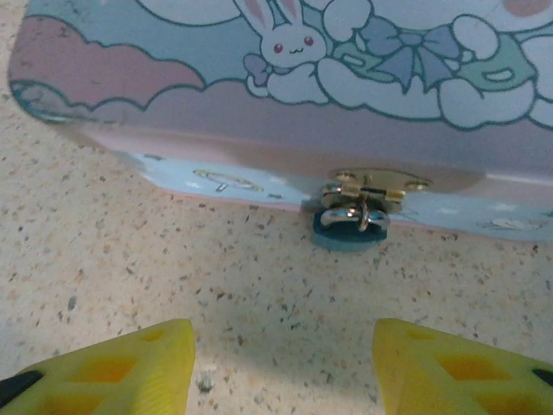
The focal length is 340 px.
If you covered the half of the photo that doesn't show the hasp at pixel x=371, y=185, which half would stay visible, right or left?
right
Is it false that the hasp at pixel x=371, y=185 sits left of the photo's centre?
yes
